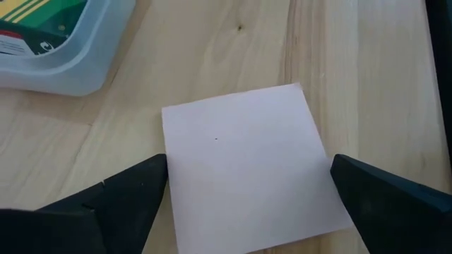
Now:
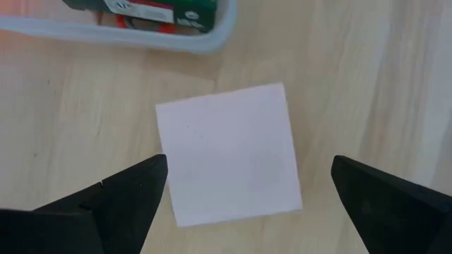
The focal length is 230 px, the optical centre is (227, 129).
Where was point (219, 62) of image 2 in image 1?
[100, 107]
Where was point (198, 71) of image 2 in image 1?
[74, 116]
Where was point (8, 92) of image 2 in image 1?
out of view
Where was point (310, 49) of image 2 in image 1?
[199, 95]
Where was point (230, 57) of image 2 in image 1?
[112, 102]
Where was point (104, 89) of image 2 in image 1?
out of view
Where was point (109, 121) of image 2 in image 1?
out of view
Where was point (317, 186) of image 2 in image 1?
out of view
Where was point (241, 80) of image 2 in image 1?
[120, 126]
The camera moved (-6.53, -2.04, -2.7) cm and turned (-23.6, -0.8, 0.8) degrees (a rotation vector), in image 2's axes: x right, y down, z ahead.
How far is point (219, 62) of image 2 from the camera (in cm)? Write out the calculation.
Match in image 1: (100, 107)
Lens distortion: small
Corrected for the turn = (100, 107) rotated by (23.6, 0.8, -0.8) degrees = (86, 4)
Disparity in x = 86 - 219 = -133 px
Pixels from centre = 86 - 227 = -141 px
Depth = (focal length * move right - pixels from centre * move ahead) / disparity = (230 * (-6.53) - (-141) * (-2.7)) / (-133) = (-1501.9 - 380.7) / (-133) = -1882.6 / (-133) = 14.2 cm
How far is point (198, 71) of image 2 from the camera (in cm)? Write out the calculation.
Match in image 1: (74, 116)
Lens distortion: small
Corrected for the turn = (74, 116) rotated by (23.6, 0.8, -0.8) degrees = (60, 16)
Disparity in x = 60 - 198 = -138 px
Pixels from centre = 60 - 227 = -167 px
Depth = (focal length * move right - pixels from centre * move ahead) / disparity = (230 * (-6.53) - (-167) * (-2.7)) / (-138) = (-1501.9 - 450.9) / (-138) = -1952.8 / (-138) = 14.2 cm
